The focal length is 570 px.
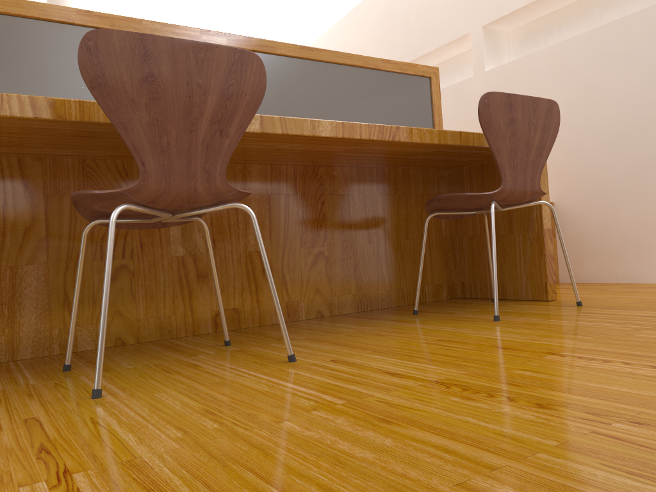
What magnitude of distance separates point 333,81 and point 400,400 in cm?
161

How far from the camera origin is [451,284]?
2444 mm

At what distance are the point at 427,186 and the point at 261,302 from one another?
90 centimetres

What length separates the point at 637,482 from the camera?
1.73ft

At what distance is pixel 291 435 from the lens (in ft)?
2.41

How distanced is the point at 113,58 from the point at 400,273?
147 centimetres

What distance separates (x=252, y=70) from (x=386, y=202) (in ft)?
3.69

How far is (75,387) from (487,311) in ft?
4.31

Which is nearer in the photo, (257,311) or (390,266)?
(257,311)

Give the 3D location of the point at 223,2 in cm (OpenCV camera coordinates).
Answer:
(-114, -267, 625)

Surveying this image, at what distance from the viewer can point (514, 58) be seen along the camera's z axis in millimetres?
3336

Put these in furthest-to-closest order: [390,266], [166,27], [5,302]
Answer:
[390,266]
[166,27]
[5,302]

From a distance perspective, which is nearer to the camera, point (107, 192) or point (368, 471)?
point (368, 471)

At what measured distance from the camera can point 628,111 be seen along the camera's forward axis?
257cm

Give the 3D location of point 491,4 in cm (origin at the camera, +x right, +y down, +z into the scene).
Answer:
(92, -136, 319)

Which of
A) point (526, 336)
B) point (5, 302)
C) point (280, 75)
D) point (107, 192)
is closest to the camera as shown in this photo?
point (107, 192)

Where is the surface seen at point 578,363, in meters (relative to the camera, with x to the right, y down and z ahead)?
(0.46, 0.21, 1.04)

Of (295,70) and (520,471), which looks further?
(295,70)

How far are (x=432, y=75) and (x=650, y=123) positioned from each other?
98 cm

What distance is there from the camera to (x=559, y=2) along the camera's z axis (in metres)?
3.00

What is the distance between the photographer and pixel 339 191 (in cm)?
215

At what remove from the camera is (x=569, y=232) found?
285 centimetres

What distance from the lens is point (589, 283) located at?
9.02 ft
